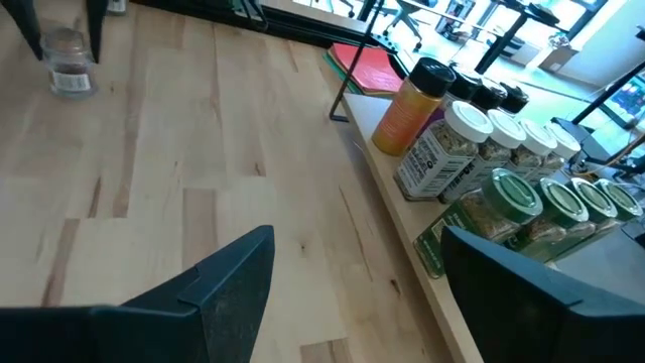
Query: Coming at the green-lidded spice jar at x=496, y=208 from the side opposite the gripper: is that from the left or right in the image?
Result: right
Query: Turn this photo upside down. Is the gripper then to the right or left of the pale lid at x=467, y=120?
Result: right
